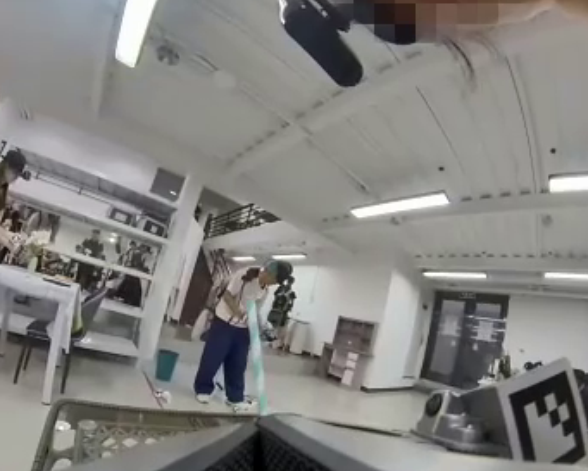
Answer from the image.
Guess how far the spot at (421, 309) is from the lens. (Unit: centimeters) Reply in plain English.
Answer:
The camera sees the spot at (421, 309) at a depth of 524 centimetres.
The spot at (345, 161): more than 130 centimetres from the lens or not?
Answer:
Yes.
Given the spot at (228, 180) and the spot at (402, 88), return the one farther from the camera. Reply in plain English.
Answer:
Ranking the spot at (228, 180) and the spot at (402, 88) by depth, the farther comes out as the spot at (228, 180).
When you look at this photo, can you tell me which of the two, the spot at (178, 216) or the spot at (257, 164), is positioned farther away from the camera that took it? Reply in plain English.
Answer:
Between the spot at (178, 216) and the spot at (257, 164), the greater distance from the camera belongs to the spot at (257, 164).
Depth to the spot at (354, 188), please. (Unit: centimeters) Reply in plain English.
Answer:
The photo places the spot at (354, 188) at a depth of 353 centimetres.
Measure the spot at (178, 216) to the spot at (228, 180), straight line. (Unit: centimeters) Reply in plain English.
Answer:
The segment joining the spot at (178, 216) and the spot at (228, 180) has a length of 100 centimetres.
